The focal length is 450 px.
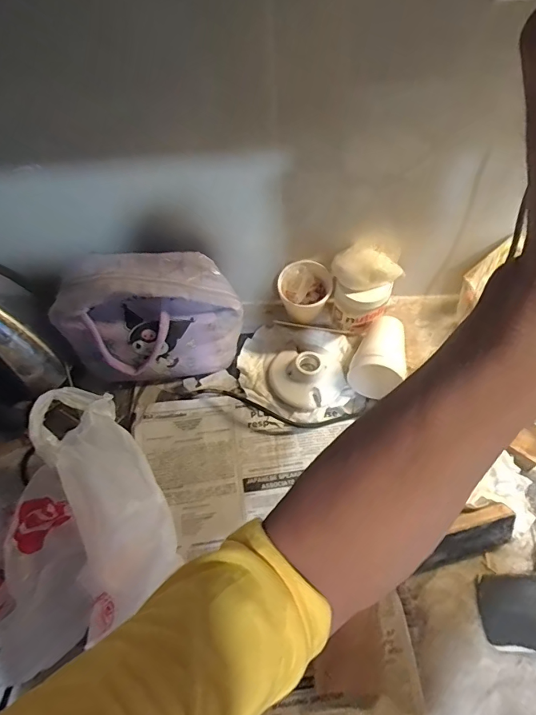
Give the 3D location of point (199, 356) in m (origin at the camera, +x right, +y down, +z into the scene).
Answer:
(-0.099, -0.001, 0.650)

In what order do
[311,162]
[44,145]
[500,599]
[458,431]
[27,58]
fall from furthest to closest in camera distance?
[311,162] → [44,145] → [500,599] → [27,58] → [458,431]

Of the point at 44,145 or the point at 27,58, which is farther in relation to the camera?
the point at 44,145

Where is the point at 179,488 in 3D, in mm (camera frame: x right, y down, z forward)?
(-119, 174, 603)

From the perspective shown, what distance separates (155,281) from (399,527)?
1.443 ft

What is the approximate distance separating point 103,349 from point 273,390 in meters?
0.24

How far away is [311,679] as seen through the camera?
488 mm

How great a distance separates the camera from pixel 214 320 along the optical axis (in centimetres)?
62.4

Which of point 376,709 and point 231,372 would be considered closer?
point 376,709

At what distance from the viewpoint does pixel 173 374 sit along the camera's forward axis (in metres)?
0.66

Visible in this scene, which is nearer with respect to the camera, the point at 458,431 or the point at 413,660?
the point at 458,431

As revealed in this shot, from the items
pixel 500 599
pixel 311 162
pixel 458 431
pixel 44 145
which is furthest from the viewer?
pixel 311 162

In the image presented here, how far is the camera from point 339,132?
90.6 centimetres

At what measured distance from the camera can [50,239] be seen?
34.96 inches

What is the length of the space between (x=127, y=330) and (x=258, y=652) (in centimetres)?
46.0

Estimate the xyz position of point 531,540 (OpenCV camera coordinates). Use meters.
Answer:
(0.325, 0.226, 0.556)

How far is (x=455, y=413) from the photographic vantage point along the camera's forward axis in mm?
165

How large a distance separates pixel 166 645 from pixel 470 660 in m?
0.45

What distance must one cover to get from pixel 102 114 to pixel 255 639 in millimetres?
843

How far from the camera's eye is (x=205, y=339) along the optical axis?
63.9cm

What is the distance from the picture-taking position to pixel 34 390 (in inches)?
25.02

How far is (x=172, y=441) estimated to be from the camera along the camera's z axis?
62.6cm

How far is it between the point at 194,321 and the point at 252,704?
0.47 meters
